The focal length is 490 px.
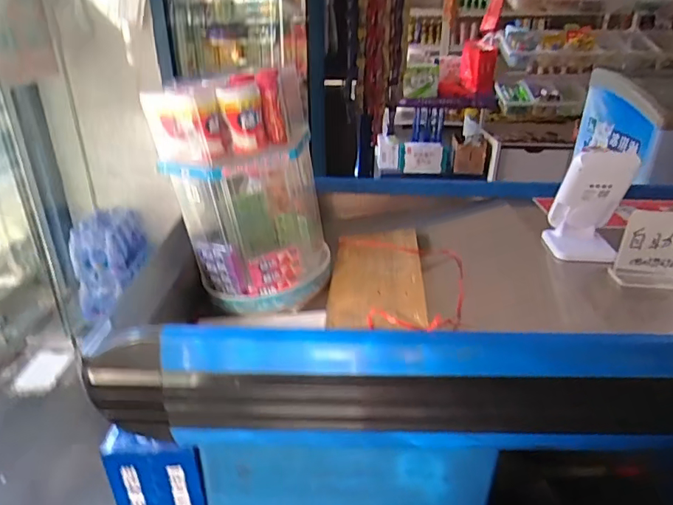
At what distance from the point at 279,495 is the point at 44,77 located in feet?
5.732

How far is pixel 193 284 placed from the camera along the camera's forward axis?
29.91 inches

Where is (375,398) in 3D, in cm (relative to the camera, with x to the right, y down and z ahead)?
(4.3, 16.2, 54.8)

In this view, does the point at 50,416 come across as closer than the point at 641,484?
No

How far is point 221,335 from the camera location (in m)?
0.542

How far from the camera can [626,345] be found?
0.537 metres

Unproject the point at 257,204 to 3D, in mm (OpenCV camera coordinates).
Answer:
(-133, -81, 836)

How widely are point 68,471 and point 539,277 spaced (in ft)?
4.641

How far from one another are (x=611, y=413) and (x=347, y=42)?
5.905ft

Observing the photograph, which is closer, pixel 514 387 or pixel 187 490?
pixel 514 387

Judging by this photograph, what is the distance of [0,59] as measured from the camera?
1613mm

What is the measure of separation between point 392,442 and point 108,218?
1793 millimetres

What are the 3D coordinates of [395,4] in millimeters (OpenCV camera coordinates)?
(242, -1017, 2035)

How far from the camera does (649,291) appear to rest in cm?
70.8

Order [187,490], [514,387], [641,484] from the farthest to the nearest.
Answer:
[641,484], [187,490], [514,387]

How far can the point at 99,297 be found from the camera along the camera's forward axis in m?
1.909

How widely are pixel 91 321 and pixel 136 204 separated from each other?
60.1cm

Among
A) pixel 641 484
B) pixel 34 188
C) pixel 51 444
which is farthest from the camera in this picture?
pixel 34 188

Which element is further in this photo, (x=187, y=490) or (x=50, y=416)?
(x=50, y=416)

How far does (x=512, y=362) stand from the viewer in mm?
538

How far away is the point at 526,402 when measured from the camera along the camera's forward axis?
0.546 m

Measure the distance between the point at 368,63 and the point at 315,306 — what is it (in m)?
1.541

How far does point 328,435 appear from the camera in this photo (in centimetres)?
58.2
